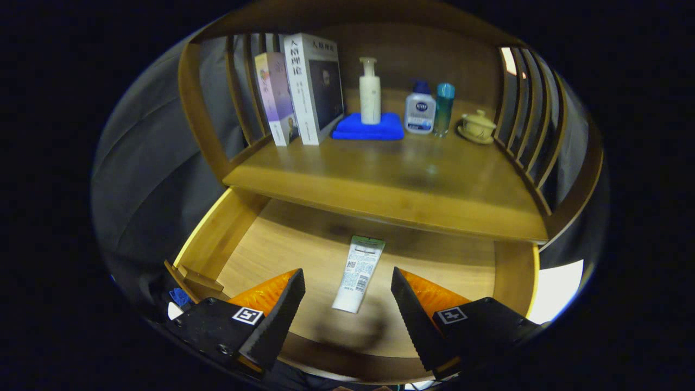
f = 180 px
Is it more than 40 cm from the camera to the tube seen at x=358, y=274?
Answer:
no
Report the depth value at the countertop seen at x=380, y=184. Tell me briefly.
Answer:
22.0 cm.
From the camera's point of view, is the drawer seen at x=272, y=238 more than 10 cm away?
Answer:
yes
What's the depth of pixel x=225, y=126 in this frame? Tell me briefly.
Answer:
That's 57.7 cm.
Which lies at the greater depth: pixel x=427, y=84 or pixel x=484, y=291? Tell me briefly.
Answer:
Pixel x=427, y=84 lies farther out.
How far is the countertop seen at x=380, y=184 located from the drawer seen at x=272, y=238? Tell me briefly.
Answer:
Roughly 23.1 cm.
